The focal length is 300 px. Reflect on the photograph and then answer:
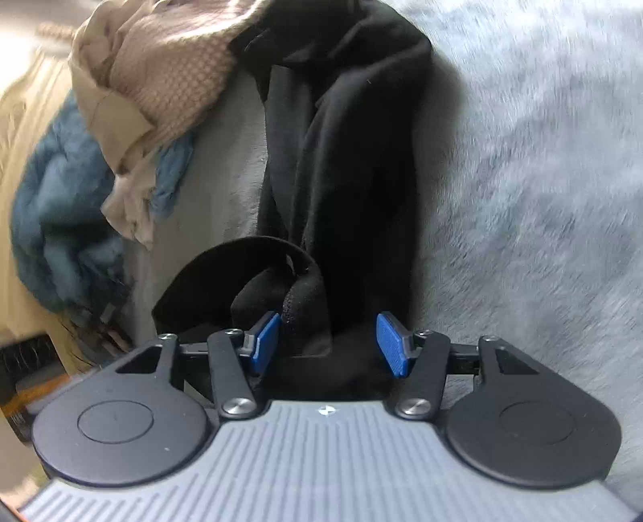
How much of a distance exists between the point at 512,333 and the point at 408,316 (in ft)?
0.208

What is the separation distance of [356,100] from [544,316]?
15.8 cm

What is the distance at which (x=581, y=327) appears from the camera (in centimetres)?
10.0

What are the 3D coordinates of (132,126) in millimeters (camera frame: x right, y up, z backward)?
(-268, 189, -313)

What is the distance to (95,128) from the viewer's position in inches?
11.83

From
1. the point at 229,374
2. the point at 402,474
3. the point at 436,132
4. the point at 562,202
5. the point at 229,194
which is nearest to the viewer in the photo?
the point at 402,474

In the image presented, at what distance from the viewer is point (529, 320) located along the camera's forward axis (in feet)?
0.387

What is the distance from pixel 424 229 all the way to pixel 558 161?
87 mm

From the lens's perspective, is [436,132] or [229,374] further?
[436,132]

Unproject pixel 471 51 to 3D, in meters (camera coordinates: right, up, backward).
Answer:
(0.096, 0.142, -0.145)

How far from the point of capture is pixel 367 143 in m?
0.172

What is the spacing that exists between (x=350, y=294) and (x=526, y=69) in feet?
0.597

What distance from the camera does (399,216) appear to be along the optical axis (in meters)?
0.175

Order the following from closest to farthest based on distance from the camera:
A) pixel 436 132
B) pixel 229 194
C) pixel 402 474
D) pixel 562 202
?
pixel 402 474, pixel 562 202, pixel 436 132, pixel 229 194

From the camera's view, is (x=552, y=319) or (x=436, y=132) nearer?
(x=552, y=319)

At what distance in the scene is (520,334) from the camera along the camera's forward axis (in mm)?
120

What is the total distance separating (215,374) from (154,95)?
389mm

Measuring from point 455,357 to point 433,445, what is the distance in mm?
44

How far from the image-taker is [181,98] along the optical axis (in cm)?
30.1

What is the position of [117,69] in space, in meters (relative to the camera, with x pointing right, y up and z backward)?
(-0.291, 0.271, -0.270)

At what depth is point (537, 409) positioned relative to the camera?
50 mm

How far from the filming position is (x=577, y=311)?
0.102 meters

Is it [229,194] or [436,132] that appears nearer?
[436,132]
